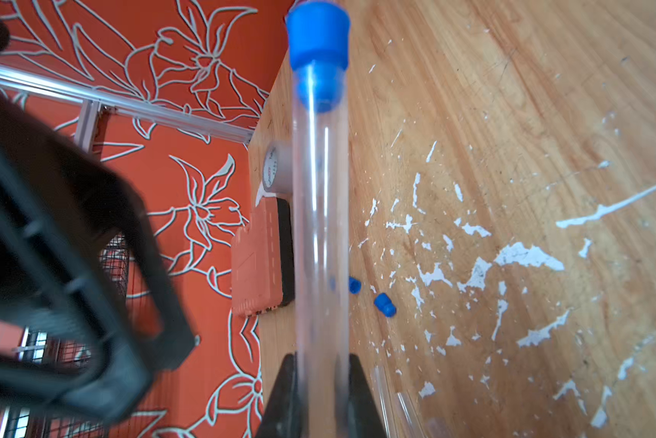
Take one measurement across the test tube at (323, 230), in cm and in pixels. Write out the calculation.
Actual size ≈ 1.4 cm
Edge pixels: (293, 230), (348, 230)
Size in the image = 348 - 293 = 55 px
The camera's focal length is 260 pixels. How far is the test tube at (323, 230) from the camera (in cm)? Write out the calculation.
Depth = focal length · actual size / size in the image = 260 · 1.4 / 55 = 6.6 cm
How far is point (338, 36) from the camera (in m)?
0.063
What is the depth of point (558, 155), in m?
0.161
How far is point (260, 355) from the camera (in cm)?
63.9
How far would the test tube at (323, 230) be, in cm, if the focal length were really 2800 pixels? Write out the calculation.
Depth = focal length · actual size / size in the image = 2800 · 1.4 / 55 = 71.3 cm
